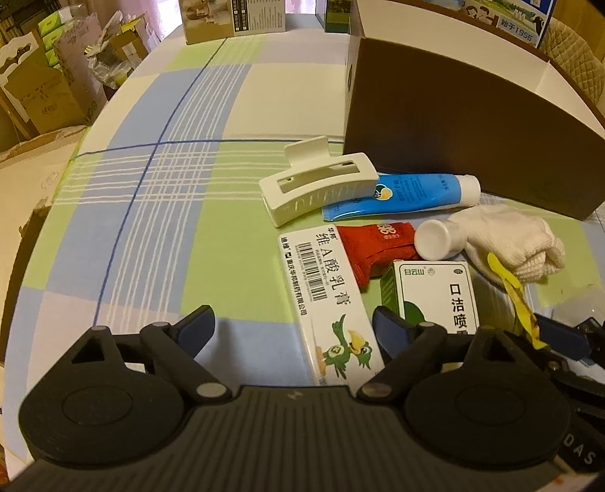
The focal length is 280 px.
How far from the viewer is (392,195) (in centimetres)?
21.9

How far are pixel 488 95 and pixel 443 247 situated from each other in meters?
0.12

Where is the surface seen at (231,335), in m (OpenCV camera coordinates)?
(-0.041, 0.060, 0.171)

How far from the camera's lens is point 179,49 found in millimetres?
384

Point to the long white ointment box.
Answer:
[329, 298]

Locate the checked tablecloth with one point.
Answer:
[151, 211]

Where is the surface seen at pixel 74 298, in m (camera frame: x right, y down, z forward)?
(-0.183, 0.047, 0.177)

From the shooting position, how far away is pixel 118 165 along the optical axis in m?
0.25

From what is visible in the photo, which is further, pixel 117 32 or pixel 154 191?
pixel 117 32

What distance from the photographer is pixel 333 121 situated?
0.904 ft

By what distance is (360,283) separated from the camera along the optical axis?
17.2 cm

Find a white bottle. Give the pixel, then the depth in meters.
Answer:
(438, 238), 0.163 meters

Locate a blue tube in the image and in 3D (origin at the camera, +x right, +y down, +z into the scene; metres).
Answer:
[400,195], at (0.085, -0.038, 0.217)

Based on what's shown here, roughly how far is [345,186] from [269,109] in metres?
0.15

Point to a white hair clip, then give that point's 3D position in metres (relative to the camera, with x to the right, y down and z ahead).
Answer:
[317, 186], at (0.016, -0.039, 0.195)

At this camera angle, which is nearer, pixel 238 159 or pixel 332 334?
pixel 332 334

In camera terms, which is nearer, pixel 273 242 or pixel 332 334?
pixel 332 334

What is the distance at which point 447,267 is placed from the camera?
0.16 meters

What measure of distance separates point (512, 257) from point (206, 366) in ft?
0.72

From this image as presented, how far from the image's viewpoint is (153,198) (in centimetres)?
22.7

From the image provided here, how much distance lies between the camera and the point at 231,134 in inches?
10.47

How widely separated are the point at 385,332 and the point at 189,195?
0.616ft

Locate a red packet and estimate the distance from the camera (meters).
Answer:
(374, 246), 0.177 meters
